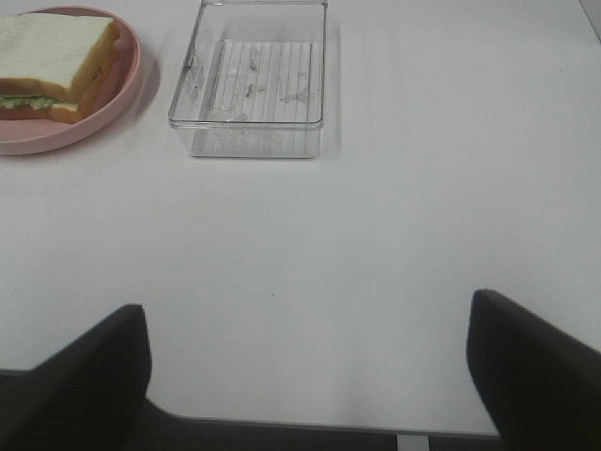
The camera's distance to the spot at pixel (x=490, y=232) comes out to 15 inches.
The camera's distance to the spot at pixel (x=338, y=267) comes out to 14 inches.
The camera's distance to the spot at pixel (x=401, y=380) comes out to 13 inches.
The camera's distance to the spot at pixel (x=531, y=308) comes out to 14 inches.
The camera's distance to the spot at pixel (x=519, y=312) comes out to 4 inches.
